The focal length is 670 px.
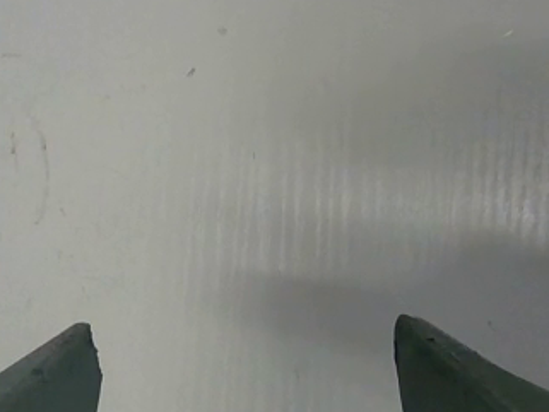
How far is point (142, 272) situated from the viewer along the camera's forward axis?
0.225 m

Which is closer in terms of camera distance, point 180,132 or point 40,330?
point 180,132

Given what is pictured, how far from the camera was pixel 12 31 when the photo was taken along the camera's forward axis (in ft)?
0.837

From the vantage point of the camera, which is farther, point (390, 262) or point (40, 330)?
point (40, 330)

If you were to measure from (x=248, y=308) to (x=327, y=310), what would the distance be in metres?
0.026

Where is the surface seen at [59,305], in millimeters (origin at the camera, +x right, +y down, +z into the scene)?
(-80, 37, 243)

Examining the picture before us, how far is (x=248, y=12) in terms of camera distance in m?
0.207

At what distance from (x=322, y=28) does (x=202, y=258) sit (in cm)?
7.9

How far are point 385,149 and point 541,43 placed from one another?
46 mm

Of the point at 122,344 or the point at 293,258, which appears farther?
the point at 122,344

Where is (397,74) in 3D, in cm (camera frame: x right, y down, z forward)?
(3.3, -3.5, 18.5)

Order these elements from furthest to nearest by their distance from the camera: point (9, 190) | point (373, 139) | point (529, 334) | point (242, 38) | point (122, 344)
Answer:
point (9, 190), point (122, 344), point (242, 38), point (373, 139), point (529, 334)

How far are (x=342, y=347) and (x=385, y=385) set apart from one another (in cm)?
1.6

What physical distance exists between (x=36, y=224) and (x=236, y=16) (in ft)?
0.358

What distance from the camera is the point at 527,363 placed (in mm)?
167

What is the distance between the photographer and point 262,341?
0.203 m

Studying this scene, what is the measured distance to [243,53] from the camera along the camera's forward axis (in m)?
0.207

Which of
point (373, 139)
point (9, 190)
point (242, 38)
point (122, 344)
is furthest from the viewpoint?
point (9, 190)

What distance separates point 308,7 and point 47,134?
0.361 ft

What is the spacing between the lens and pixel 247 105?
0.206m

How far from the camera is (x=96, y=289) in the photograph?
9.24 inches

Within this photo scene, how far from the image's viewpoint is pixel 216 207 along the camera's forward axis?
21.1 cm

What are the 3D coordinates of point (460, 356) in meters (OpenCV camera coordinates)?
(0.033, 0.027, 0.117)
